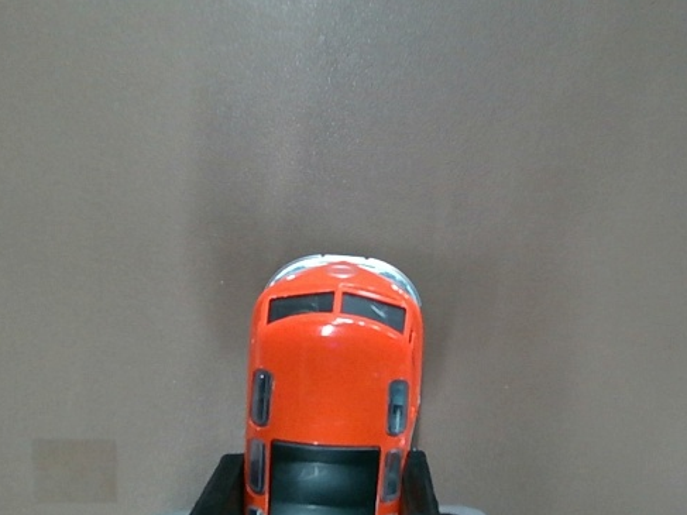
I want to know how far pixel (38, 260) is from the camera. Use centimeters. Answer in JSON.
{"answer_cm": 18.0}
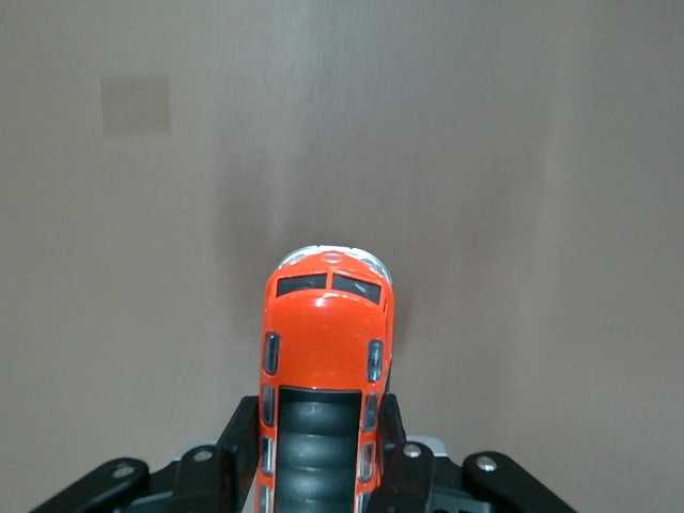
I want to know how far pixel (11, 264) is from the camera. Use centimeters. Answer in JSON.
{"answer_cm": 18.2}
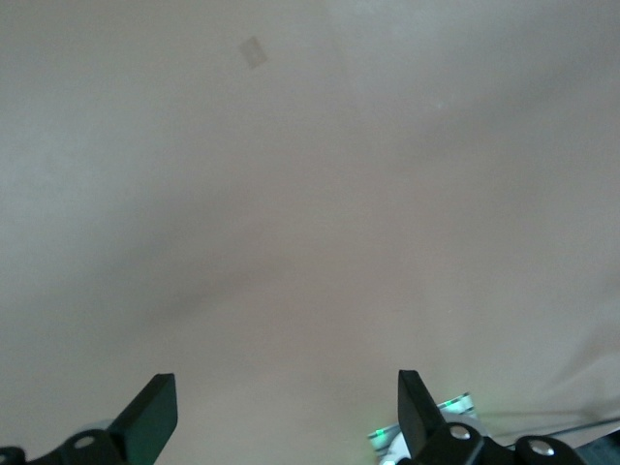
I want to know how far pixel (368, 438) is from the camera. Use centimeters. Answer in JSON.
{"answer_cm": 69.1}
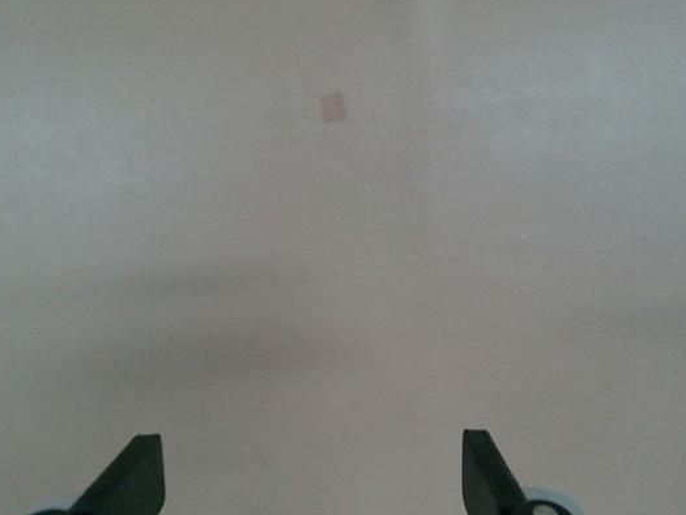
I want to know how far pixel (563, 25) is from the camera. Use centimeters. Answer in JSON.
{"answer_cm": 50.1}
